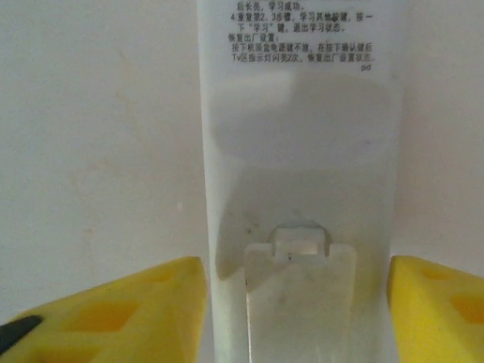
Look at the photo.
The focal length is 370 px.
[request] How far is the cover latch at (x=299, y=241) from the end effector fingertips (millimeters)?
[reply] 12 mm
